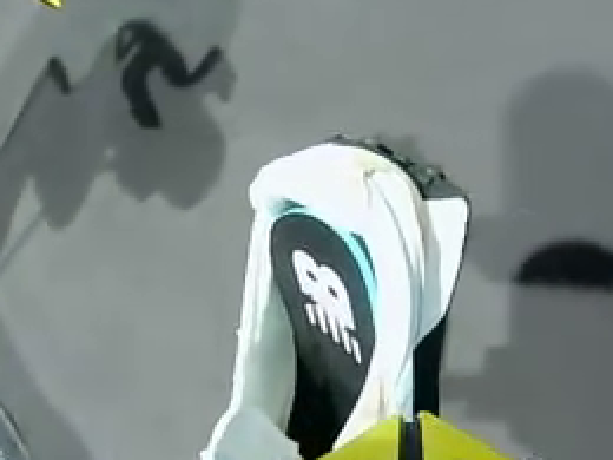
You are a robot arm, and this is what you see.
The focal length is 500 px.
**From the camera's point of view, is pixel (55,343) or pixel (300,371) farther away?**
pixel (55,343)

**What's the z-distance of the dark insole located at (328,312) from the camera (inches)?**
9.2

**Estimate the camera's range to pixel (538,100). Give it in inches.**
10.0

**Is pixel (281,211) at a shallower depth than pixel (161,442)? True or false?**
true

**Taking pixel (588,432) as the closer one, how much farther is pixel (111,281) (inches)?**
7.2

